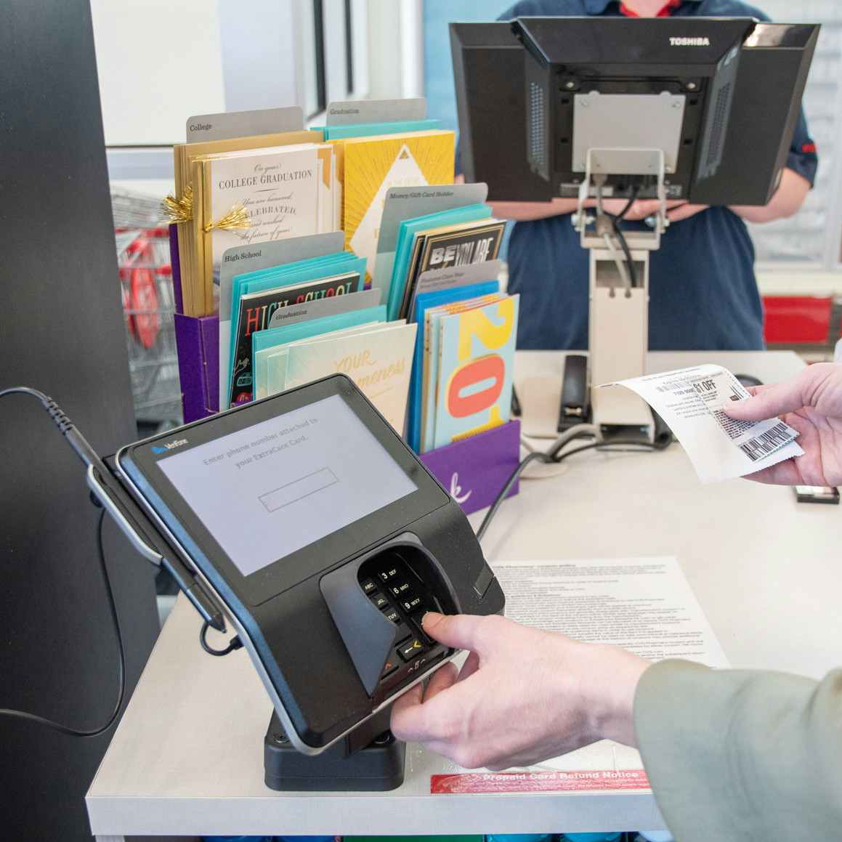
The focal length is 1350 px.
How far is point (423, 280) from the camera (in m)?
1.027
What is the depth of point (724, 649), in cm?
88.3
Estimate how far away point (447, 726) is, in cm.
74.1
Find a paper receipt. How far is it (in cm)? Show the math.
Pixel: (710, 423)
Edges: (612, 382), (782, 460)
Size in the image = √((782 - 612)² + (460 - 382)²) = 187 px
Actual size ≈ 13.1 cm
Depth = focal length · actual size / size in the image = 1350 · 13.1 / 187 = 94.6 cm
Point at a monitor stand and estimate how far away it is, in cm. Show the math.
Pixel: (614, 302)
Edges: (606, 438), (625, 148)
Size in the image = √((625 - 606)² + (438 - 148)²) = 291 px
Actual size ≈ 27.4 cm
Depth = focal length · actual size / size in the image = 1350 · 27.4 / 291 = 127.1 cm
